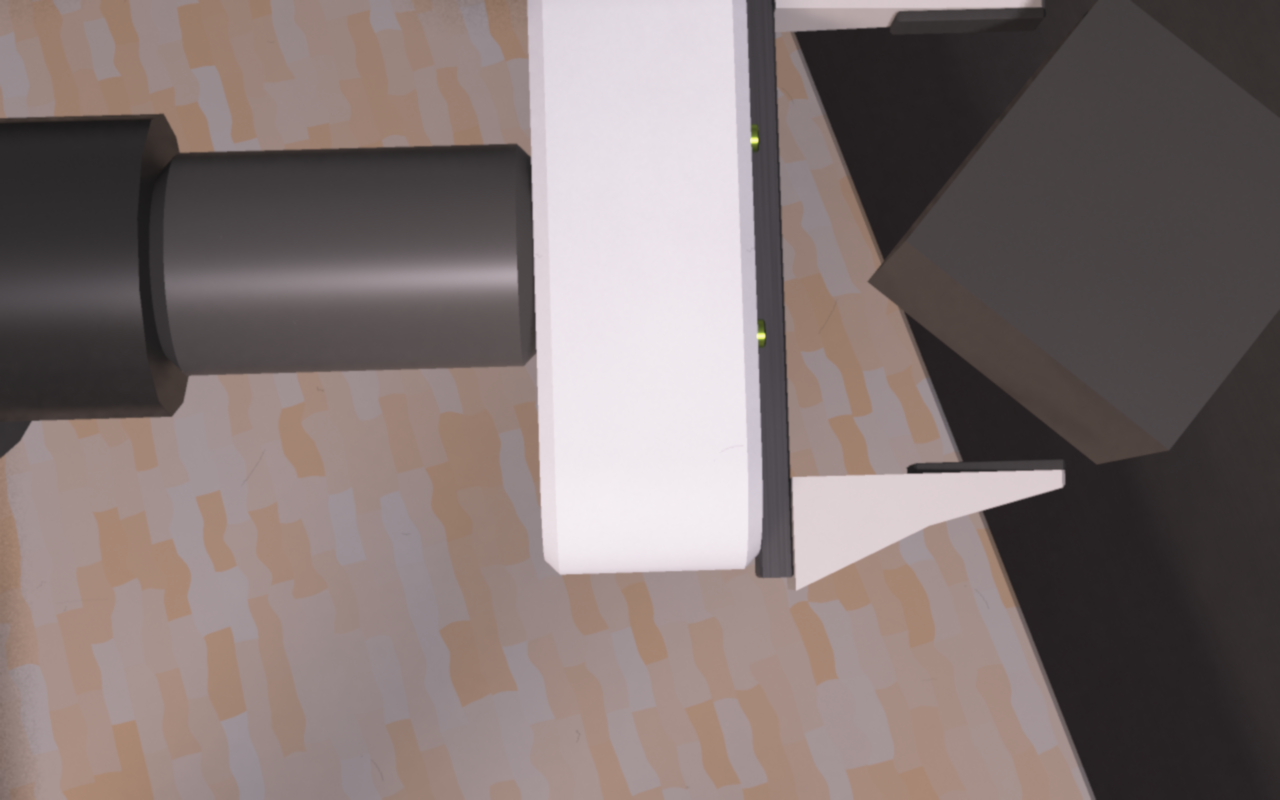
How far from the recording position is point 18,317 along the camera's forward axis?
38.5 centimetres

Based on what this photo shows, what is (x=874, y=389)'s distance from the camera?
2.653 feet

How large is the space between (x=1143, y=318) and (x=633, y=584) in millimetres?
409

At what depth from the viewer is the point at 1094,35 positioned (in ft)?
1.271

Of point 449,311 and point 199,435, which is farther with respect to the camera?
point 199,435

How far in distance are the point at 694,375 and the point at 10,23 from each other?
0.563m

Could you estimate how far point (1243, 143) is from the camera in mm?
387

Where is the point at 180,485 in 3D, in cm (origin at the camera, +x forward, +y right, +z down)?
(79.0, -15.9, 3.0)

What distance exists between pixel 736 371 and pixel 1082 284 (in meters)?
0.060

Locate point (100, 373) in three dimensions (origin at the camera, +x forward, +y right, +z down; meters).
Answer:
(0.392, -0.092, -0.005)

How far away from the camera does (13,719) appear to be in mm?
754

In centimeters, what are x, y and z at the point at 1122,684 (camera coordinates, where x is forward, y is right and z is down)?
(96.3, 20.3, 12.0)

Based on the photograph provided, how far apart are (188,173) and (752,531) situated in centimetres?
11.6

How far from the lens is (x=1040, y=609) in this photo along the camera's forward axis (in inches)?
41.50

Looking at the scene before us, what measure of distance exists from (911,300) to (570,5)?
0.086 m

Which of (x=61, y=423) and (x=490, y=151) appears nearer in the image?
(x=490, y=151)

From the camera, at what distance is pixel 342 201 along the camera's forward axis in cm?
39.3

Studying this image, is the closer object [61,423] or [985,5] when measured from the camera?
[985,5]

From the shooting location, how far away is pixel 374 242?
391 mm

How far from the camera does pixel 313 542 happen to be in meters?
0.782

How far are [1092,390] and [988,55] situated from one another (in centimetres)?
55.8
